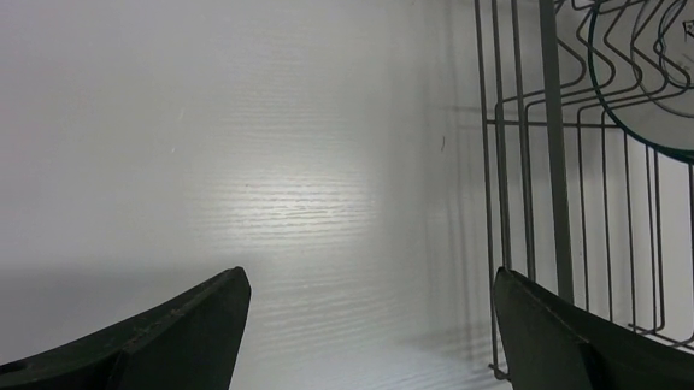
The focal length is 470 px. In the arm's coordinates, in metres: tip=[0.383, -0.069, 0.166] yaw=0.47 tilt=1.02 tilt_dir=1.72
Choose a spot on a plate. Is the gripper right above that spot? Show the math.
Plate: pixel (681, 18)
Going straight down, the gripper lands at: (260, 268)
Gap right in the picture ≈ 0.300 m
Gap up in the picture ≈ 0.190 m
Picture right, in the arm's axes = (cos(yaw), sin(yaw)) = (cos(0.47), sin(0.47)) = (0.892, 0.453)
Picture up, in the arm's axes = (-sin(yaw), cos(yaw)) = (-0.453, 0.892)
Move = gap right * picture right + gap up * picture up = 0.300 * (0.892, 0.453) + 0.190 * (-0.453, 0.892) = (0.182, 0.305) m
Goal = tip + move = (0.383, -0.069) + (0.182, 0.305) = (0.565, 0.236) m
Length of the move = sqrt(0.182^2 + 0.305^2) = 0.355 m
Lined up (within 0.02 m)? 0.355 >= 0.02, so no
